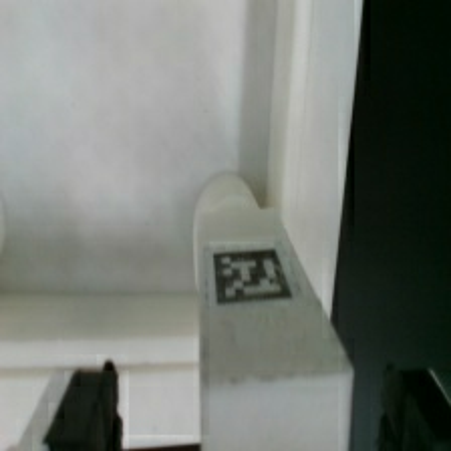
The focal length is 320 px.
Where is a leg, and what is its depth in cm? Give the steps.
Pixel: (258, 303)
Edge pixels: (200, 316), (322, 311)
Size in pixels = sqrt((322 - 200)^2 + (316 - 311)^2) = 122 px
Physical size ≈ 3.0 cm
Distance = focal length * physical size / size in pixels = 320 * 3.0 / 122 = 7.9 cm
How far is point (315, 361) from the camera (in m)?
0.066
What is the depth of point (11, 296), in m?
0.145
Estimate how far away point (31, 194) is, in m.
0.139
